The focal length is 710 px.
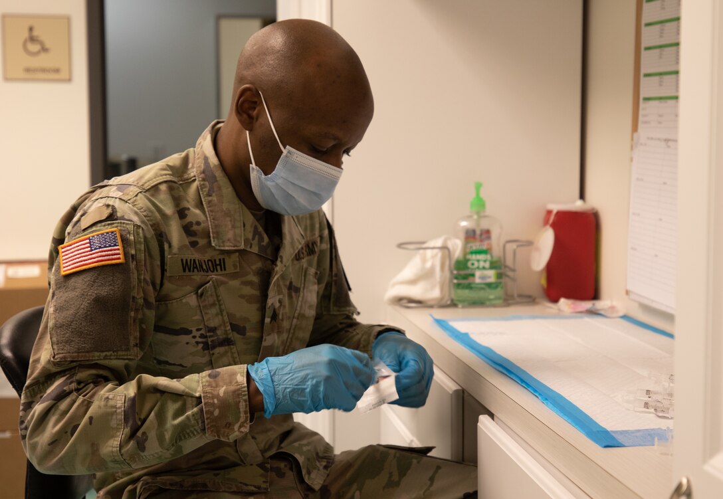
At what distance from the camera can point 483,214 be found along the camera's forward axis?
1.80 meters

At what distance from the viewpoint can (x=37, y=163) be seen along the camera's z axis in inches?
122

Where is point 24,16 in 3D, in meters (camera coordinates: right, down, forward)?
(-1.46, -1.01, 3.07)

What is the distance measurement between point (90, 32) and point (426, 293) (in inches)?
87.1

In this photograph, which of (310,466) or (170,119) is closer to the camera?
(310,466)

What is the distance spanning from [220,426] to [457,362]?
1.57ft

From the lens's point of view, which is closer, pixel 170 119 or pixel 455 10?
pixel 455 10

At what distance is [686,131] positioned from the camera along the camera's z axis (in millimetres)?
587

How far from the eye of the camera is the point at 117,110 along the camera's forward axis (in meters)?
4.95

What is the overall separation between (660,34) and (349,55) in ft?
2.39

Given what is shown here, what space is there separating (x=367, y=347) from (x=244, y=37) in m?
4.10

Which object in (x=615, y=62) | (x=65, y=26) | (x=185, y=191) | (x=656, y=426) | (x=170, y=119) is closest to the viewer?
(x=656, y=426)

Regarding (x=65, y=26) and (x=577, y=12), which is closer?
(x=577, y=12)

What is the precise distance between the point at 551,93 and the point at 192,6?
150 inches

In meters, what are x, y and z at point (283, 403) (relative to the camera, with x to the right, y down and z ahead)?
(-0.11, 0.22, 1.01)

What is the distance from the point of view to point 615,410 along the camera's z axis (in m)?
0.94

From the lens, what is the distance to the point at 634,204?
1.58 meters

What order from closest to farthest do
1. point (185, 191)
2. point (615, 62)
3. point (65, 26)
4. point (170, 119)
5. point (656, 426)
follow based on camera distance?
1. point (656, 426)
2. point (185, 191)
3. point (615, 62)
4. point (65, 26)
5. point (170, 119)

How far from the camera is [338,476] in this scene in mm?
1247

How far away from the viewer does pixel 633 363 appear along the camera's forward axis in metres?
1.21

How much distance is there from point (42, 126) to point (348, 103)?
243cm

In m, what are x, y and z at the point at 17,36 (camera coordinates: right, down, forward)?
(-1.48, -0.92, 3.06)

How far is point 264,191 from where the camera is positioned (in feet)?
3.91
